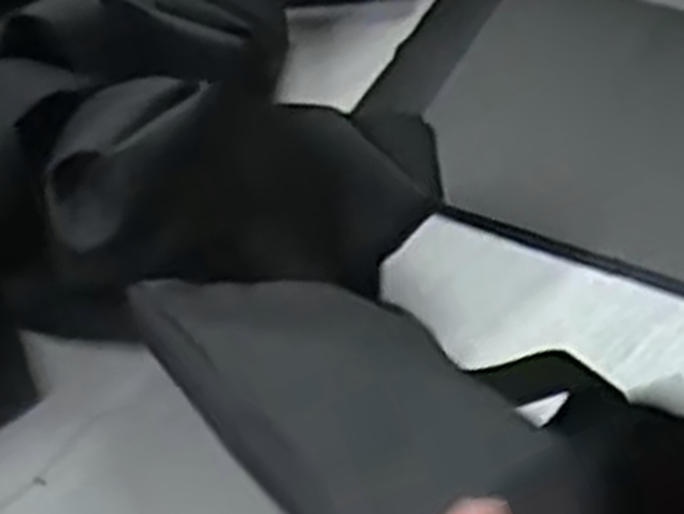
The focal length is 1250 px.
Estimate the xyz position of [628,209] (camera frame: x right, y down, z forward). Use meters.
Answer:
(0.121, -0.020, 0.524)

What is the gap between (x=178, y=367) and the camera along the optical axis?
37.3cm

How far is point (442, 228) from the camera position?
52.6cm

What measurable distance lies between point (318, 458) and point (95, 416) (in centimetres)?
18.5

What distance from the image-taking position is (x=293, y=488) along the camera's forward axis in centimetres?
34.2

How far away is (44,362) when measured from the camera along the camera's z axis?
515mm

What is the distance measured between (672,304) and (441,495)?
0.198m

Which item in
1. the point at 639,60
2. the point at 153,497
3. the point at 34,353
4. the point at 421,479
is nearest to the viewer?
the point at 421,479

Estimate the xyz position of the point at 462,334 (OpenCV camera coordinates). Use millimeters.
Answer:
(47, 30, 487)

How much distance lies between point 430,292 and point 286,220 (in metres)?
0.104

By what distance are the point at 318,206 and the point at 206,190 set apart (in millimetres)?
39

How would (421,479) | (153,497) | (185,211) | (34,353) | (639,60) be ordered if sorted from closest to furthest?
(421,479), (185,211), (153,497), (34,353), (639,60)

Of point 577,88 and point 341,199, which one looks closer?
point 341,199

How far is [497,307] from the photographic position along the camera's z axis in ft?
1.628

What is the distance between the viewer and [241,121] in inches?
15.81

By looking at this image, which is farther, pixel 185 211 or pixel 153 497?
pixel 153 497

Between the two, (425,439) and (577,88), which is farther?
(577,88)

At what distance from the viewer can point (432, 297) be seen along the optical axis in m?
0.500

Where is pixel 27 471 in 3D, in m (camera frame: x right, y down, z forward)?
(-0.119, 0.081, 0.484)

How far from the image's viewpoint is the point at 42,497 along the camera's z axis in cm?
47.5

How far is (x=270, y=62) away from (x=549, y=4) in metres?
0.139

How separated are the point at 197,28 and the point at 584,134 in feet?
0.567

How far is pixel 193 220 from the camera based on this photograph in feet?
1.316
